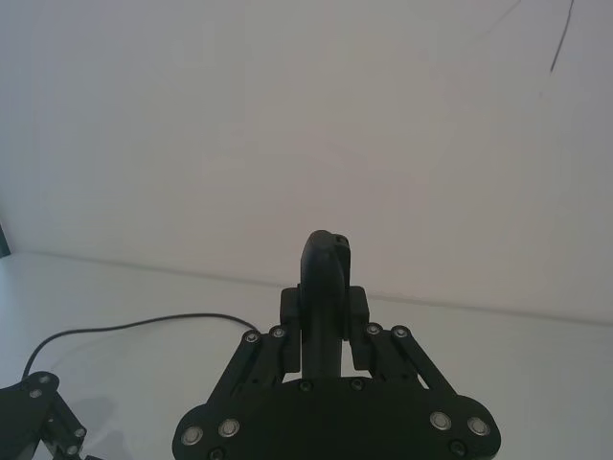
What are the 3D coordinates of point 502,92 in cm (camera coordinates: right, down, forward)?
(22.5, -16.0, 43.4)

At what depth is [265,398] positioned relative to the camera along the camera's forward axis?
0.355 ft

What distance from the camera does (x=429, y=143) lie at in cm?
47.6

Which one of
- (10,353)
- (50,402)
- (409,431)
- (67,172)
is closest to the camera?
(409,431)

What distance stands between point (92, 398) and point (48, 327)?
0.648 ft

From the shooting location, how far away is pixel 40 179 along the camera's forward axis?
2.313 ft

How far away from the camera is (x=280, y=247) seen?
600mm

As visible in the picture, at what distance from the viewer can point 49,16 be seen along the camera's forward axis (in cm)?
57.0

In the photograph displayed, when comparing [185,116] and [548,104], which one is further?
[185,116]

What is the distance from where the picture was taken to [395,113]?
475mm

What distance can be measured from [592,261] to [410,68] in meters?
0.332

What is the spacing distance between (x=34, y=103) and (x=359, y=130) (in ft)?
1.857

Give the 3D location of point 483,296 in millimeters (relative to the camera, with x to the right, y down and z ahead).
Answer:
(248, 94, 531)

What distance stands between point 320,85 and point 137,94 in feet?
0.958

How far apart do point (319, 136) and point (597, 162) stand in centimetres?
33.3

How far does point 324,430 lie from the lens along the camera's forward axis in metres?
0.098

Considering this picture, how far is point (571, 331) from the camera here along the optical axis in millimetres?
466

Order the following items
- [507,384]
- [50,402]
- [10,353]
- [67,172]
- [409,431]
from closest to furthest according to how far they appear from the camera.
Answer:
[409,431], [50,402], [507,384], [10,353], [67,172]

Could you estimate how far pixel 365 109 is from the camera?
484mm

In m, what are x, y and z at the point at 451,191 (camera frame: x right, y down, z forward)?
(0.187, -0.051, 0.490)

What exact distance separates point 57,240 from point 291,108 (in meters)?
0.572

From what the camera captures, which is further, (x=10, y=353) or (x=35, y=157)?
(x=35, y=157)

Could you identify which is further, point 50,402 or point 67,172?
point 67,172
